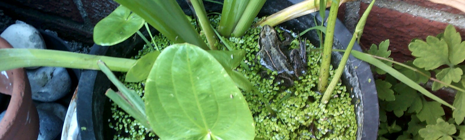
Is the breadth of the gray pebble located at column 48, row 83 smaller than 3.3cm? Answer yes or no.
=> No.
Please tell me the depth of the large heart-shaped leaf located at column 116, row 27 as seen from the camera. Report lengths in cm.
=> 44.7cm.
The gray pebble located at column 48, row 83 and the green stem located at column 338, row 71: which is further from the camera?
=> The gray pebble.
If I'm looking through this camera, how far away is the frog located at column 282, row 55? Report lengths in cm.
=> 54.7cm.
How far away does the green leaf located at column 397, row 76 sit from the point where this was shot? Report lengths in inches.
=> 18.0in.
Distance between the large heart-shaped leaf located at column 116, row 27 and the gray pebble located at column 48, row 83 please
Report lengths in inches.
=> 13.6in.
